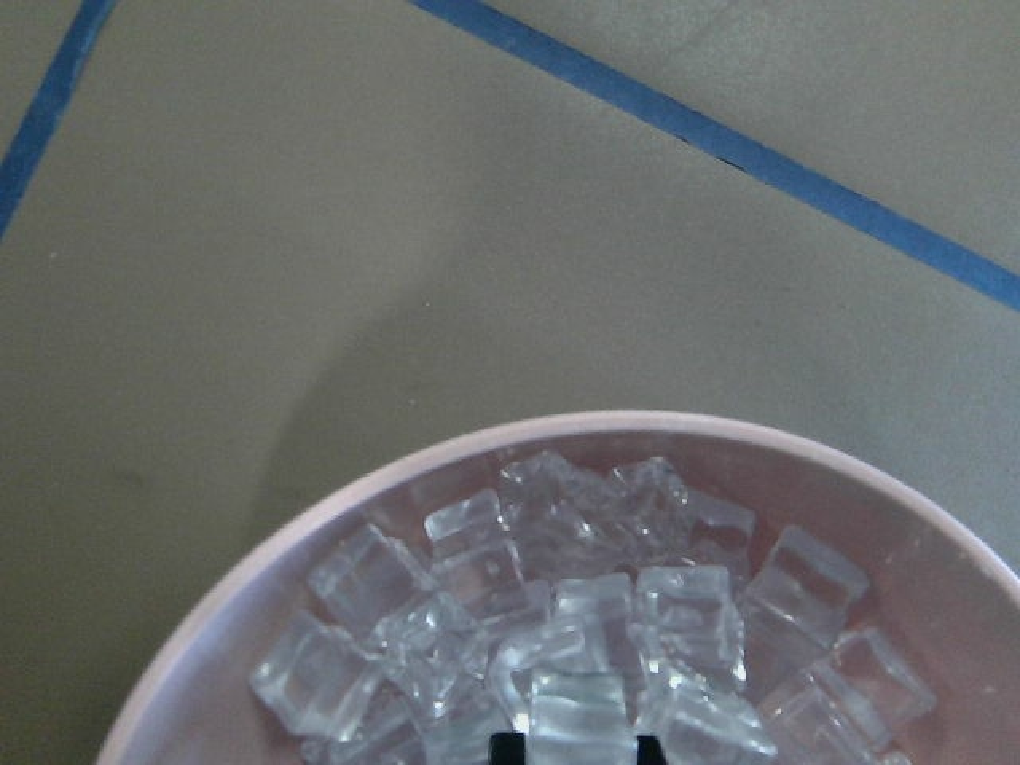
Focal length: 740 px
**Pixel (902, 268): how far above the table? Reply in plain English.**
Its height is 0.0 inches.

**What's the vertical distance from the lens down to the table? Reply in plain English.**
The camera is at 8.9 inches.

